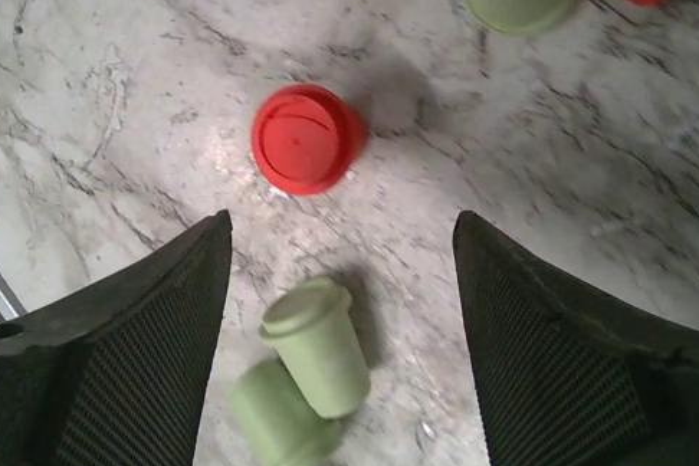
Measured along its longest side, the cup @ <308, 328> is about 4.8 centimetres.
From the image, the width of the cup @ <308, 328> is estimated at 2.8 centimetres.
